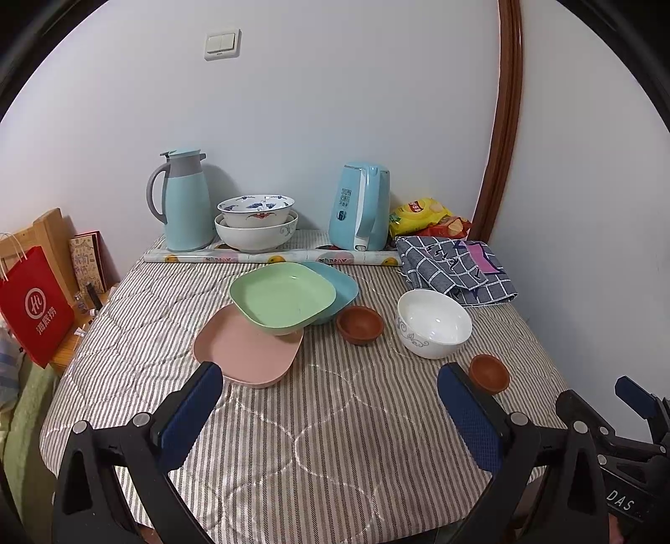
Is the blue thermos jug at 184,201's pixel x-coordinate less than half the image width?
Answer:
yes
If the box drawn around the blue thermos jug at 184,201 is expanded until it covers the blue kettle at 362,206 too, which vertical edge of the box stays where it was, the left or right one?
Answer:
left
